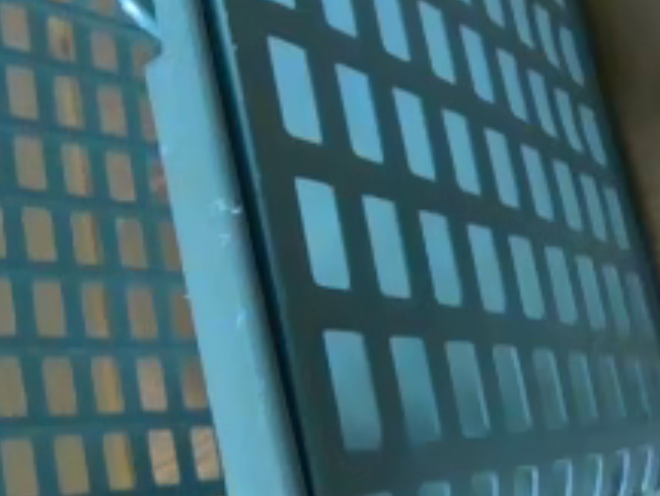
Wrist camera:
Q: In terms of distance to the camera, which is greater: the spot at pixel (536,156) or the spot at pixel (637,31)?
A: spot at pixel (637,31)
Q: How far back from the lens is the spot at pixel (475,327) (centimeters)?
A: 24.6
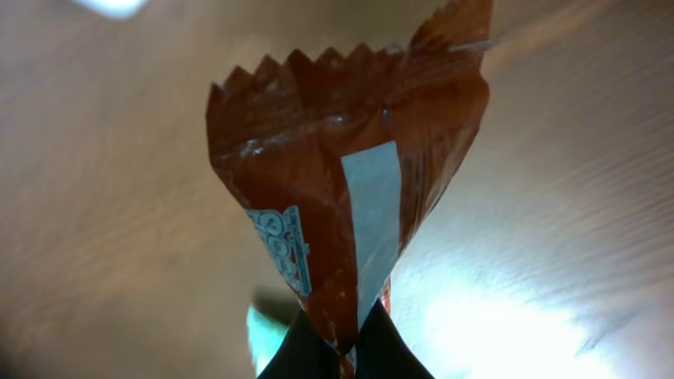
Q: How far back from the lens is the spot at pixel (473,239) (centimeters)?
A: 24.2
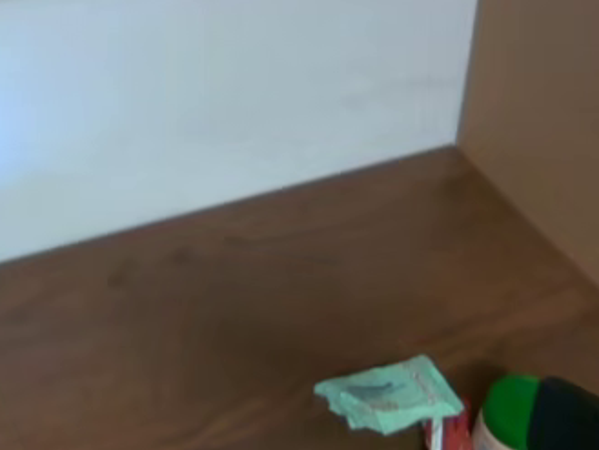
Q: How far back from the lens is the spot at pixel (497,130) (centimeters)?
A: 85.3
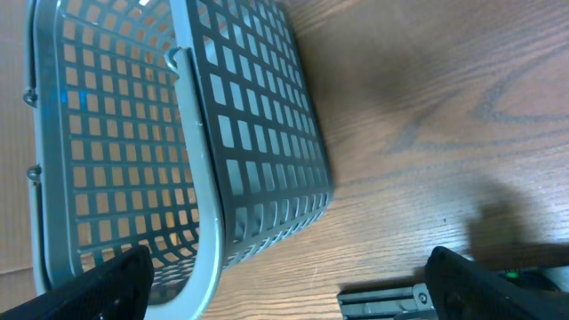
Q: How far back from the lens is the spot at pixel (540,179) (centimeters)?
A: 29.5
